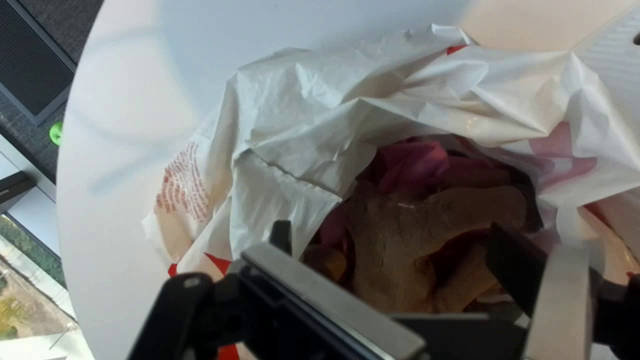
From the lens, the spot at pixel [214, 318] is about 106mm away.
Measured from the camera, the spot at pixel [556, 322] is 82mm away.
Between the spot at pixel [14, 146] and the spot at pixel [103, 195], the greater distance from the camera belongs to the spot at pixel [14, 146].
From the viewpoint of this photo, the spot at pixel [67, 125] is 315mm away.
